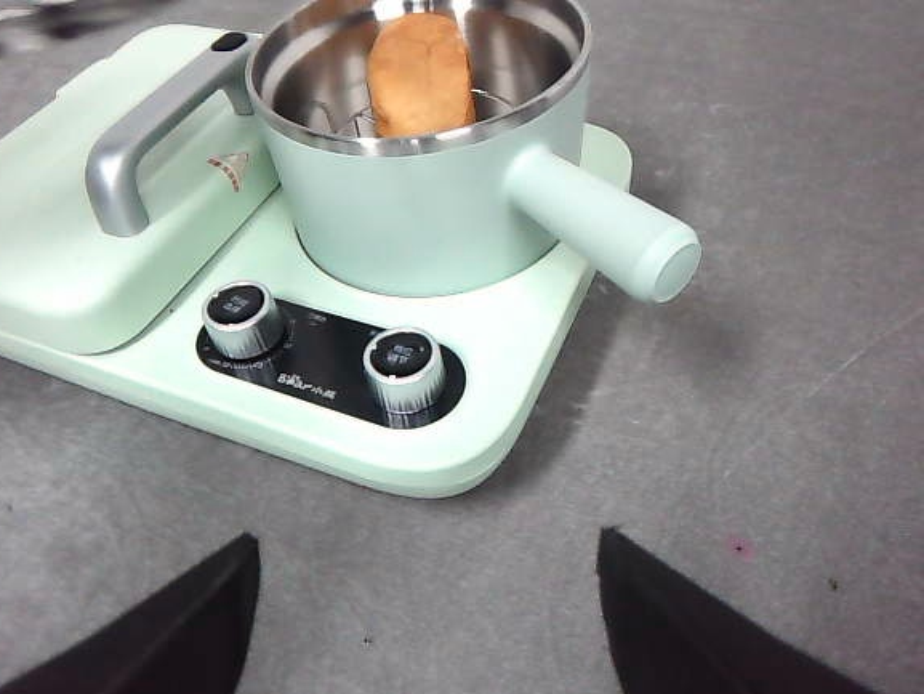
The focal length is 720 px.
Query: In terms of the image's left and right, which way does the potatoes at [420, 72] go to reach the chrome handle at [140, 125]?
Result: left
Query: do the fingertips overshoot the chrome handle at [140, 125] when the gripper goes 19 centimetres forward?
Result: Nope
Query: Would a 20 centimetres advance along the gripper axis move the fingertips beyond the level of the potatoes at [420, 72]?
Result: Nope
